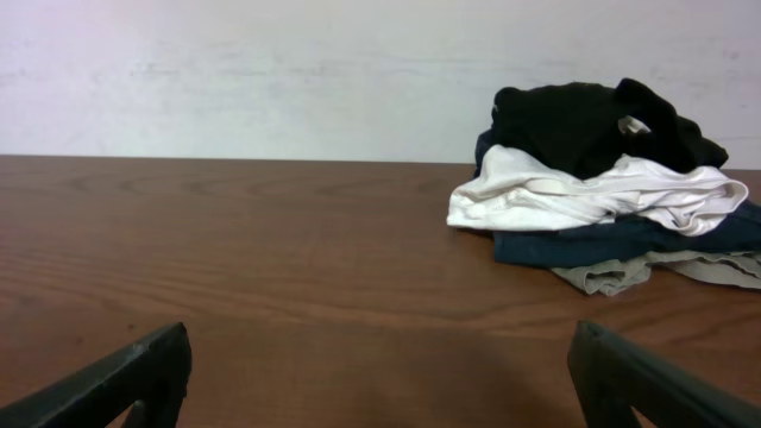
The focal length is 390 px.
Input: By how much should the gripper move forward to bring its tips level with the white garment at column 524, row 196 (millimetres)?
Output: About 285 mm along the axis.
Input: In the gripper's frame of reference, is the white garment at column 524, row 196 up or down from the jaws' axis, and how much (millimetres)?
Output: Go 74 mm down.
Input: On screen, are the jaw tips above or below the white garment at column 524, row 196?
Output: In the picture, the jaw tips are below the white garment at column 524, row 196.
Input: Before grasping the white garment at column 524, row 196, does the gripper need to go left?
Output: no
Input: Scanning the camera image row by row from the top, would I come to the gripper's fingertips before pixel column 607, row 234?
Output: No.
